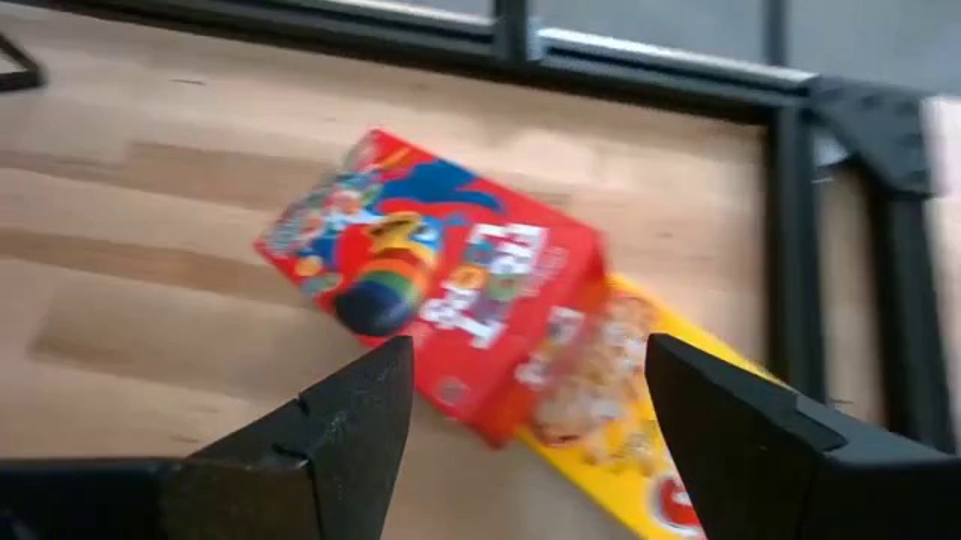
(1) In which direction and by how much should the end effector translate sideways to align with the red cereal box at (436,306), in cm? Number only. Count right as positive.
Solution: -2.9
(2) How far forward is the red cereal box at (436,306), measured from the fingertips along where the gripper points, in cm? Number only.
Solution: 5.0
